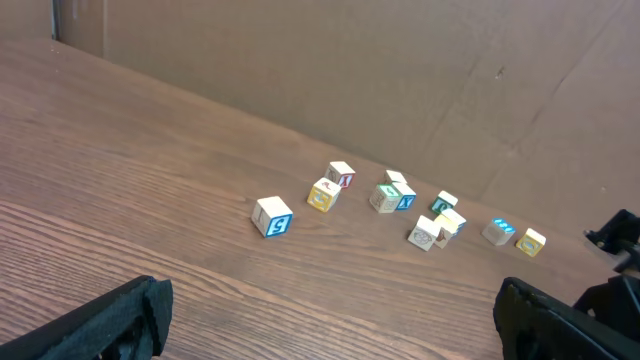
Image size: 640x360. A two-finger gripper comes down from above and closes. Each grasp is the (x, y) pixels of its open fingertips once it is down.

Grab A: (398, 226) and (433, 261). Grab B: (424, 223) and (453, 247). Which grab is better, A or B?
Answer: B

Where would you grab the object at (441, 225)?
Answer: [[406, 225], [434, 253]]

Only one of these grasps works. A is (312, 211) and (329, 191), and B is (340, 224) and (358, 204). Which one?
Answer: A

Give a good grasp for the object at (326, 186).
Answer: [[304, 191], [339, 210]]

